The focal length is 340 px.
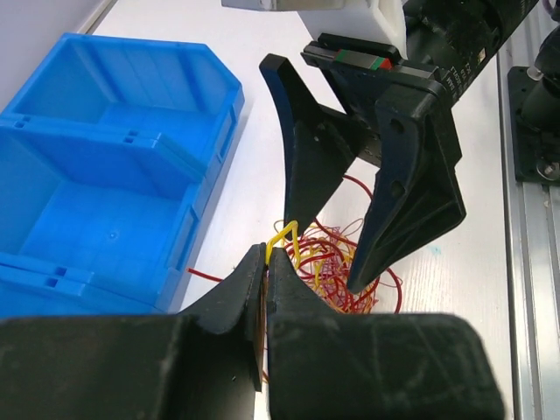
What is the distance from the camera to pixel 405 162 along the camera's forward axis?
153 mm

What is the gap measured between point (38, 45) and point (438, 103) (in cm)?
70.0

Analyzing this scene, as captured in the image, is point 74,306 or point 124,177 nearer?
point 74,306

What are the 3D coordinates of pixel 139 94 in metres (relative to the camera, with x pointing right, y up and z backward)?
(-0.215, 0.180, -0.510)

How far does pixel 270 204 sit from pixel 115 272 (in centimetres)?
20.2

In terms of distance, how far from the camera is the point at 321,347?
3.2cm

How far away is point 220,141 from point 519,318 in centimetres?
38.9

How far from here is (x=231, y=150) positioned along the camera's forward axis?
0.48 m

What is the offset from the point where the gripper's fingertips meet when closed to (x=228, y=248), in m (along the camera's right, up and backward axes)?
(-0.058, -0.024, -0.261)

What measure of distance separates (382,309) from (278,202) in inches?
6.94

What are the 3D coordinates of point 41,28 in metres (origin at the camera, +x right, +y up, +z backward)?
(-0.413, 0.320, -0.581)

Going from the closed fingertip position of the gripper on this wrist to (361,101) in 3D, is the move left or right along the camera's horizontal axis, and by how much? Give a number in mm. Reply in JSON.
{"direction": "right", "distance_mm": 47}

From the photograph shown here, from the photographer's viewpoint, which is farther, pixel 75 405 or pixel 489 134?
pixel 489 134

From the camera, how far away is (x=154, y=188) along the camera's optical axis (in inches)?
16.94

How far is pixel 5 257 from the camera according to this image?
0.30 m

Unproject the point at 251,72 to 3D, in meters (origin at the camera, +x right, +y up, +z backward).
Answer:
(-0.050, 0.231, -0.552)

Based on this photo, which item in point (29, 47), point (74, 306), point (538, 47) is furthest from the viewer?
point (29, 47)

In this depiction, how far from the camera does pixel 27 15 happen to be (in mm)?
554

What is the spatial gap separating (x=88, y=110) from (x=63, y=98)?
4.5cm

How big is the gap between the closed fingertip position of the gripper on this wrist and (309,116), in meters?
0.10

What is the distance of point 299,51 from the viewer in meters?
0.57

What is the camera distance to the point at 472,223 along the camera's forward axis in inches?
15.85

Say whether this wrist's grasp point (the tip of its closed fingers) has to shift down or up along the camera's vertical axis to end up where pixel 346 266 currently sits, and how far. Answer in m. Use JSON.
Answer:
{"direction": "down", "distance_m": 0.040}

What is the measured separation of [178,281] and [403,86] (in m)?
0.32

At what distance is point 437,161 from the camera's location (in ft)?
0.53

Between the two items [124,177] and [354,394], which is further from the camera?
[124,177]

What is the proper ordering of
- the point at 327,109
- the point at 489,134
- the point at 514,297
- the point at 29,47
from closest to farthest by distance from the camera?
the point at 327,109, the point at 514,297, the point at 489,134, the point at 29,47
